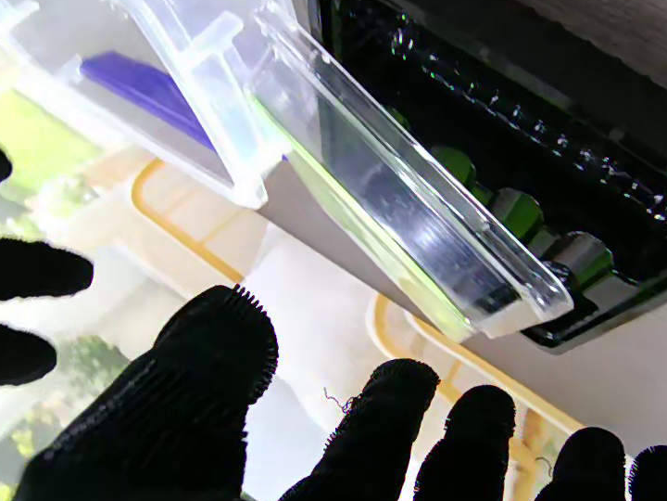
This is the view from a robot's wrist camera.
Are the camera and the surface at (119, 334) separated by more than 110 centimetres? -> no
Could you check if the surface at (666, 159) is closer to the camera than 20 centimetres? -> yes
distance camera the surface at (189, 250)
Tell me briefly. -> Maybe 52.8 centimetres.
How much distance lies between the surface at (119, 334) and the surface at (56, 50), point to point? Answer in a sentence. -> It's about 24.4 centimetres.
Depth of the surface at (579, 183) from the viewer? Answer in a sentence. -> The camera is 13.0 centimetres from the surface at (579, 183).
